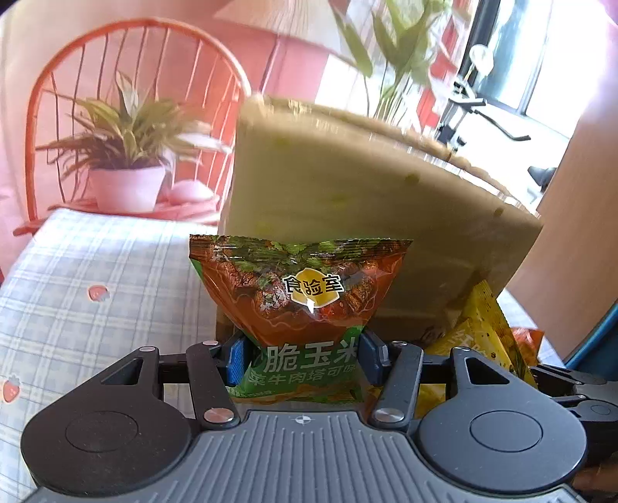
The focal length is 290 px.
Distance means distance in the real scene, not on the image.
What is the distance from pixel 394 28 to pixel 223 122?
1.331 feet

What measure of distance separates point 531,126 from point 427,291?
140.5 centimetres

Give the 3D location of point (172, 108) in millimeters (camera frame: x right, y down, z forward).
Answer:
(-211, -243, 376)

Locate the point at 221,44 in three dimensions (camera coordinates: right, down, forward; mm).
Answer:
(-129, -338, 339)

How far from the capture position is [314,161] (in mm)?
161

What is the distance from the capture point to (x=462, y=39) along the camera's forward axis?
0.495 metres

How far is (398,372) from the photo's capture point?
80mm

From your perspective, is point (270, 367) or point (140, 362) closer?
point (140, 362)

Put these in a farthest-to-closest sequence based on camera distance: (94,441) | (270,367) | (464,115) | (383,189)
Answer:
1. (464,115)
2. (383,189)
3. (270,367)
4. (94,441)

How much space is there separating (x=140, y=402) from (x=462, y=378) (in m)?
0.089

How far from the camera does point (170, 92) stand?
0.356 meters

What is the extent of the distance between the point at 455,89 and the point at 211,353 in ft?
4.888

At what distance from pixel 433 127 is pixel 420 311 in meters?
0.626

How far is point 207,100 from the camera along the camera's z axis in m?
0.394

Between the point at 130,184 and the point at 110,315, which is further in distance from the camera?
the point at 130,184

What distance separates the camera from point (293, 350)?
12.0 centimetres

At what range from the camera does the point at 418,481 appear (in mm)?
39

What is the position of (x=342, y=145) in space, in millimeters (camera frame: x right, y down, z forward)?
(22, -67, 155)

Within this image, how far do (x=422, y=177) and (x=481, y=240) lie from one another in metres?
0.090

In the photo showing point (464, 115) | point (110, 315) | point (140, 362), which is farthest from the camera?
point (464, 115)

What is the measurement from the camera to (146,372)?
0.074 m

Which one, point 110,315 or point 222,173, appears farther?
point 222,173

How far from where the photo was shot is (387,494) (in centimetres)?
3.7
